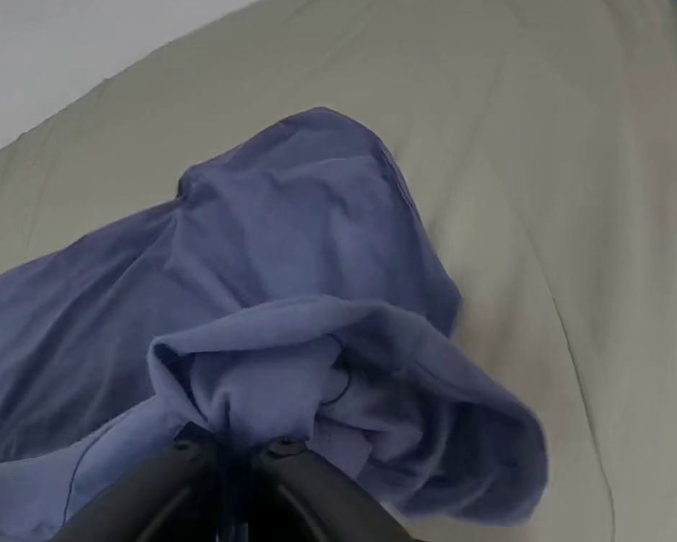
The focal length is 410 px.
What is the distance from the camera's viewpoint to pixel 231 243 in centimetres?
36.0

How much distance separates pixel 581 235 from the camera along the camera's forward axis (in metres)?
0.293

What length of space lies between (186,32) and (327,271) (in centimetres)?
93.7

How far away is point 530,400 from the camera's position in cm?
24.6

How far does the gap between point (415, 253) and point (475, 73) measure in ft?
0.840

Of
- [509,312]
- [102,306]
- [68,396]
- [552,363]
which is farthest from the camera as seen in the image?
[102,306]

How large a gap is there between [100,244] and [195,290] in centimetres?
16.4

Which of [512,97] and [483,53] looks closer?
[512,97]

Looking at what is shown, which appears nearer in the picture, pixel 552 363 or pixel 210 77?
pixel 552 363

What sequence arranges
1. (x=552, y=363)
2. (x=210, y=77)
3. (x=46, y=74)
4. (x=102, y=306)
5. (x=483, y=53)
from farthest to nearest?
(x=46, y=74), (x=210, y=77), (x=483, y=53), (x=102, y=306), (x=552, y=363)

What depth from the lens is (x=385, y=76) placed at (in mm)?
466

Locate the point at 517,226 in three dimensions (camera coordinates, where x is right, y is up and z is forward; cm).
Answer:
(14.6, 3.4, 31.3)

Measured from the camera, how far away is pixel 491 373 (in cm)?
26.3

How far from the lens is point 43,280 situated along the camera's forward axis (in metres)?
0.419

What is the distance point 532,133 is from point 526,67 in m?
0.113

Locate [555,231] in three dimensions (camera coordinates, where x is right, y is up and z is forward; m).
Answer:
(0.175, 0.029, 0.301)

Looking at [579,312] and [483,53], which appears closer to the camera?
[579,312]

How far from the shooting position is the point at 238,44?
674mm

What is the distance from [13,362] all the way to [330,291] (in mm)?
367

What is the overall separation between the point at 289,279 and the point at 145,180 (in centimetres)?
29.7

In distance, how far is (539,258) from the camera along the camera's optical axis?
294 millimetres

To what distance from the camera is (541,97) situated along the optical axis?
0.376 m

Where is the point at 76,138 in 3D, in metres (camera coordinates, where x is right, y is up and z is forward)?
(-0.517, 0.273, 0.669)
